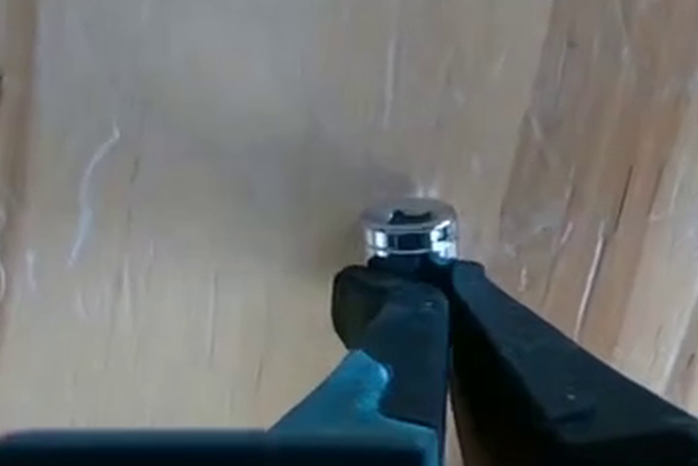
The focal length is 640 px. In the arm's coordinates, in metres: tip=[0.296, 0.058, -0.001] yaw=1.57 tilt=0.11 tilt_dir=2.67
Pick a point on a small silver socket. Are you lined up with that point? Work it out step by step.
Small silver socket: at (407, 230)
Where the gripper would land: (441, 269)
Offset right in the picture ≈ -0.008 m
Offset up in the picture ≈ 0.011 m
Picture right, in the arm's axes = (cos(yaw), sin(yaw)) = (cos(1.57), sin(1.57)) = (0.001, 1.000)
Picture up, in the arm's axes = (-sin(yaw), cos(yaw)) = (-1.000, 0.001)
Move = offset right × picture right + offset up × picture up = -0.008 × (0.001, 1.000) + 0.011 × (-1.000, 0.001) = (-0.011, -0.008) m
Target = tip + move = (0.296, 0.058) + (-0.011, -0.008) = (0.285, 0.050) m
Length of the move = √((-0.011)² + (-0.008)²) = 0.014 m
Lined up (within 0.02 m)? 0.014 < 0.02, so yes
